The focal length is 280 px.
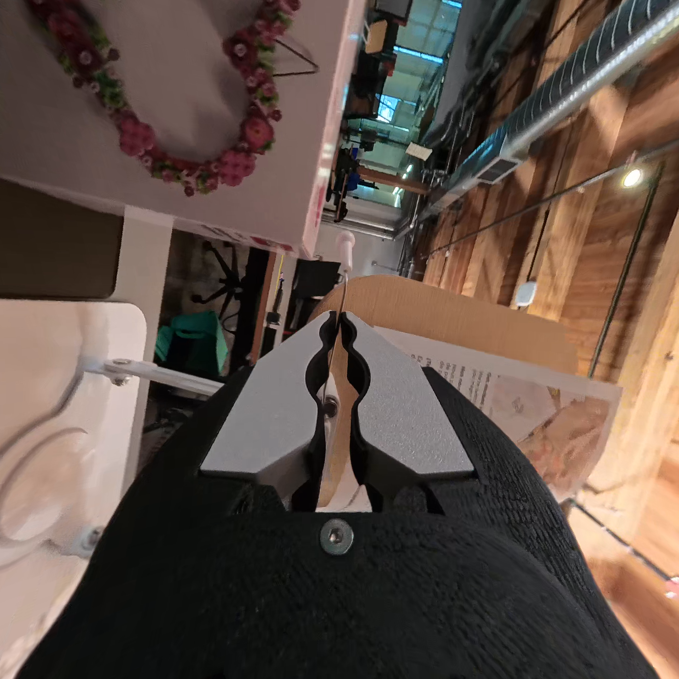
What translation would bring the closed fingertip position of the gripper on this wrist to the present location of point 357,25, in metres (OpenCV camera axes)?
(0.010, -0.159, 0.003)

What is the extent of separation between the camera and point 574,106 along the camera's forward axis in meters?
2.616

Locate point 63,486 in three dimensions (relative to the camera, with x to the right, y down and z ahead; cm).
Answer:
(-18.3, 9.8, 18.9)

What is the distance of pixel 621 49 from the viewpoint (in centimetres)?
205.6

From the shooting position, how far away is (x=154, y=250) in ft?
0.814

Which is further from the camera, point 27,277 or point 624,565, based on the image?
point 624,565

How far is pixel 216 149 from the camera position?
0.124 m

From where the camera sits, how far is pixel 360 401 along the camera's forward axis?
83 millimetres

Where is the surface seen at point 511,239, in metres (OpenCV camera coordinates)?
(2.504, -1.457, 4.155)

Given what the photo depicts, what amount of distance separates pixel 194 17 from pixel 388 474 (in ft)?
0.603

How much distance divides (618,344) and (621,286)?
1.616 feet

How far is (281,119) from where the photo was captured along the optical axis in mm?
123

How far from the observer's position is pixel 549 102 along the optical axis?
8.933 feet

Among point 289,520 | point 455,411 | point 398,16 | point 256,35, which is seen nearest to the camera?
point 289,520

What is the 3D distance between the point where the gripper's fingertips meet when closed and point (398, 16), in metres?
3.720

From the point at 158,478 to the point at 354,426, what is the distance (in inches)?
1.84

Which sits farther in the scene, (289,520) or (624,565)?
(624,565)

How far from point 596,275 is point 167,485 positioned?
376.7 cm

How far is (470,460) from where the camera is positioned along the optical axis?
67 mm

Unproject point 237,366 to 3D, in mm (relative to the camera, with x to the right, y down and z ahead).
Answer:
(-505, 132, 1410)

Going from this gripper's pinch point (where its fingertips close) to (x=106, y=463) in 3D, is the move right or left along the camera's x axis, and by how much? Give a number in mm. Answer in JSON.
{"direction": "left", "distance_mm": 192}

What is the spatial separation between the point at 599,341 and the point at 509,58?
526.7cm

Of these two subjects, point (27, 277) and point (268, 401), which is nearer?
point (268, 401)

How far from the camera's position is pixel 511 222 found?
4.127 metres

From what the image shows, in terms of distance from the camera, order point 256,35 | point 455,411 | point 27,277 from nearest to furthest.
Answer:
point 455,411 < point 256,35 < point 27,277

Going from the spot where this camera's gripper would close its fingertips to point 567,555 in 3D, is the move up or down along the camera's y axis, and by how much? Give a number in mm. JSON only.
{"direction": "down", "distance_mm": 52}

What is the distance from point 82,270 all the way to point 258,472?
0.201 m
